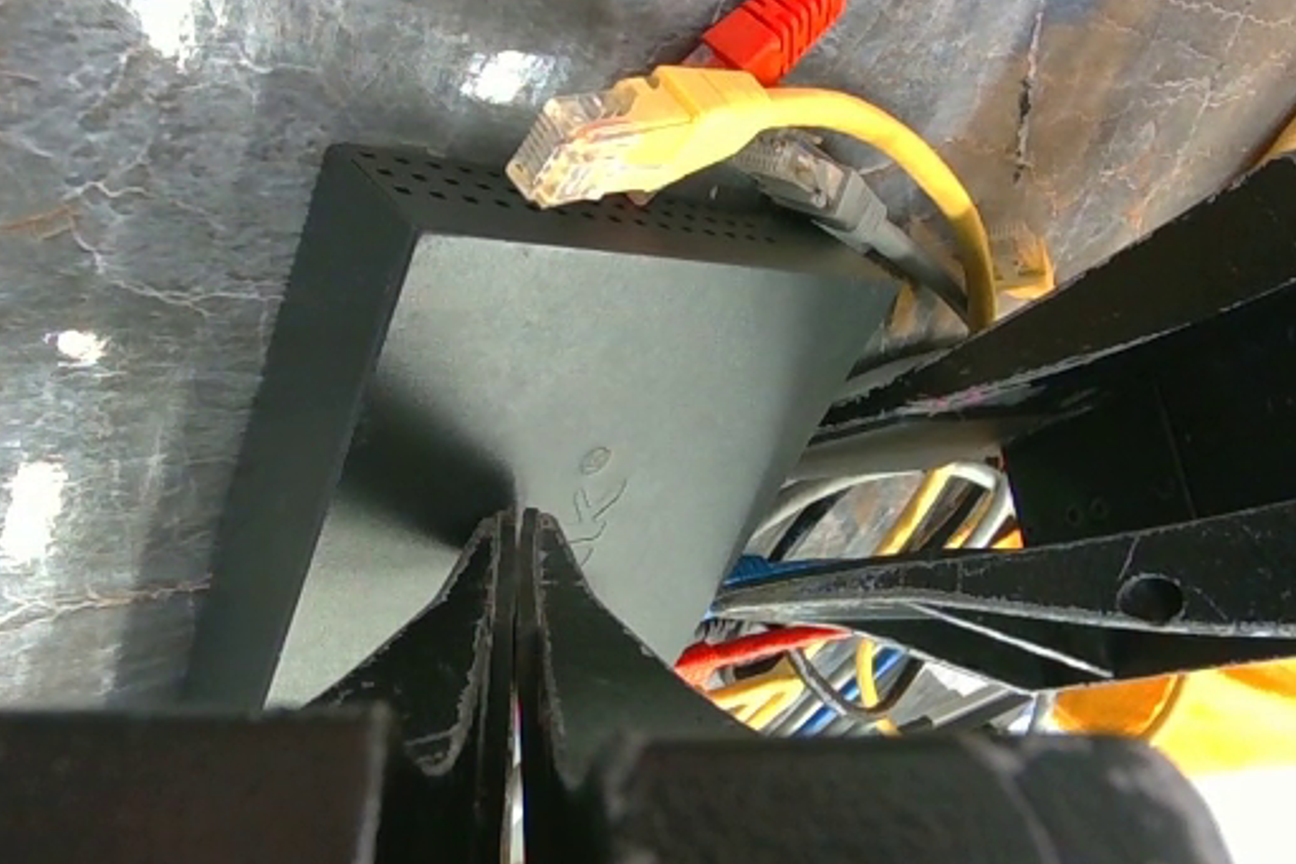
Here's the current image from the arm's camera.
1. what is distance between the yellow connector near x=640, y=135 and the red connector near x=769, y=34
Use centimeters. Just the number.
3.3
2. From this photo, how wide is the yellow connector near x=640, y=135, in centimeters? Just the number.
1.5
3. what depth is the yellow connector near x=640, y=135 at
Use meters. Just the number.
0.127
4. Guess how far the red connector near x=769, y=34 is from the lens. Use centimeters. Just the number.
14.4
